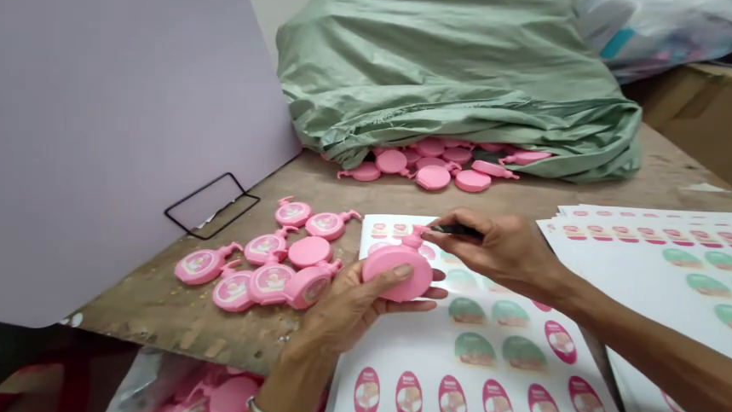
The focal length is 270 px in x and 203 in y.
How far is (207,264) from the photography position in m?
0.417

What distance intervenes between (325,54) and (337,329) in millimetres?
702

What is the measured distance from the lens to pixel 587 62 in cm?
55.2

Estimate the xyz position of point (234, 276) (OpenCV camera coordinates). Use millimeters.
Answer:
(-194, 137, 401)

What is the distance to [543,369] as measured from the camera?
28.4cm

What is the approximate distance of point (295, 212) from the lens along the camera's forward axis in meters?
0.490

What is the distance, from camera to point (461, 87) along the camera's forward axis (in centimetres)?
53.8

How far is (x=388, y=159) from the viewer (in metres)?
0.558

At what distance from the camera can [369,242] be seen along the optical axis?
1.396 feet

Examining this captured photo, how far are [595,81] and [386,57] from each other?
0.472 meters

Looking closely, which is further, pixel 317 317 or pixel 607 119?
pixel 607 119

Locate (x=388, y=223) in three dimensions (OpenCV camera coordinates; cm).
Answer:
(3.7, 3.7, 44.8)

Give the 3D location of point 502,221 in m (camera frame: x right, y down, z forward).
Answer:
(0.108, 0.016, 0.215)

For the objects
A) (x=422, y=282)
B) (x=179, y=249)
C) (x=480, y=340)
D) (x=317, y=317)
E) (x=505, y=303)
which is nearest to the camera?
(x=317, y=317)

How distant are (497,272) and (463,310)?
15.2 cm

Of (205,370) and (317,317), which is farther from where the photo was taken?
(205,370)

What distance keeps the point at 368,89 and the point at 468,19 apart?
288mm

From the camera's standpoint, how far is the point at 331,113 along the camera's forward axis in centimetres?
54.6

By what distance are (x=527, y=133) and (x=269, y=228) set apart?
580mm

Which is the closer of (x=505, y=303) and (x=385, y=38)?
(x=505, y=303)

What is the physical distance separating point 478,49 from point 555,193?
43.7 cm

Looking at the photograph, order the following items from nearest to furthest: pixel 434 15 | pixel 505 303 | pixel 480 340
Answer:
pixel 480 340
pixel 505 303
pixel 434 15

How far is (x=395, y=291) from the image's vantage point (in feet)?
0.850
